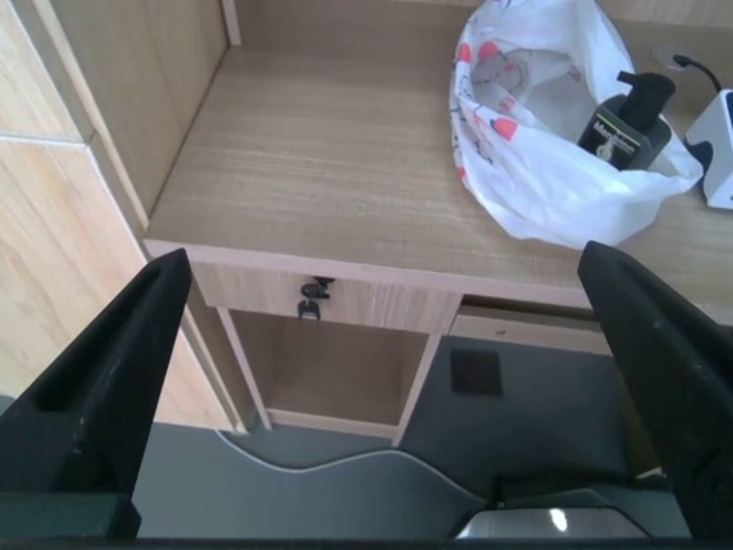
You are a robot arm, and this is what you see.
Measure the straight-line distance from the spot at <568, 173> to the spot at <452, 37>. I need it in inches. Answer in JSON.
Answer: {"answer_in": 13.5}
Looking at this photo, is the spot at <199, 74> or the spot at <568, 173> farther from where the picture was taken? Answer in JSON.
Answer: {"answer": "spot at <199, 74>"}
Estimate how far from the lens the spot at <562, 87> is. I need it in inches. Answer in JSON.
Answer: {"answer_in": 24.3}
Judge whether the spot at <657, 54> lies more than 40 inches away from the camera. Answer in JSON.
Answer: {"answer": false}
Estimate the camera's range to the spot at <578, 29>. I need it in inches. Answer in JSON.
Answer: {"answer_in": 22.5}
